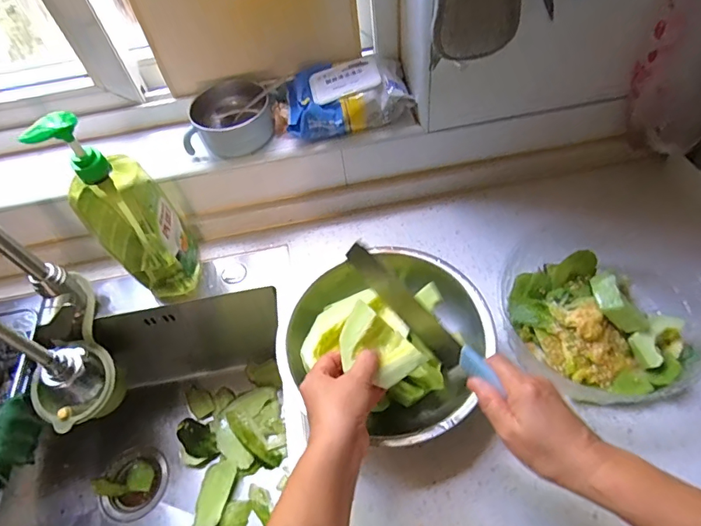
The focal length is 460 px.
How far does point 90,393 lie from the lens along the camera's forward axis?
19.55 inches

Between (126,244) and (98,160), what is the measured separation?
151 mm

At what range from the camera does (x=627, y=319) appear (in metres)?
0.540

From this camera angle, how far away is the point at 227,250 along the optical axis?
0.713 metres

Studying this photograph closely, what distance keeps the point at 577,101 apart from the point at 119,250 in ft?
2.243

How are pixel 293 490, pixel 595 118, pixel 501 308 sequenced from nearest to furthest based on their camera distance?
pixel 293 490
pixel 501 308
pixel 595 118

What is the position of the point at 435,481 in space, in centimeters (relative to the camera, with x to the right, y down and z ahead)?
(9.2, 23.7, 49.9)

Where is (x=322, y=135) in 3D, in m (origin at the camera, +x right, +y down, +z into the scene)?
(-0.039, -0.177, 0.639)

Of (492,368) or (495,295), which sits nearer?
(492,368)

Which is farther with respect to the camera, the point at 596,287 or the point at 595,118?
the point at 595,118

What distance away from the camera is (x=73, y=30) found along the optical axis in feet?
1.930

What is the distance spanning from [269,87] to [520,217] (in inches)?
16.17

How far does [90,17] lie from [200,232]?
0.310m

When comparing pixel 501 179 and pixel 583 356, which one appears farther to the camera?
pixel 501 179

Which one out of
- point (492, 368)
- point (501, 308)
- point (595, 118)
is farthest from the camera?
point (595, 118)

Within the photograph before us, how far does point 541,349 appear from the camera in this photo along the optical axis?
562mm

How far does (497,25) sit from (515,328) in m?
0.351

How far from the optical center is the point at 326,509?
1.060ft

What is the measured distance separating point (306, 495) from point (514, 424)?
0.170 meters

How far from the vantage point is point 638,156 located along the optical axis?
2.302ft

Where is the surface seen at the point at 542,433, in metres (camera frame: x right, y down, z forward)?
(0.148, 0.131, 0.354)

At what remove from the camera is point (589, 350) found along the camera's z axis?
21.08 inches

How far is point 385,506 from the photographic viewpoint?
1.596 ft
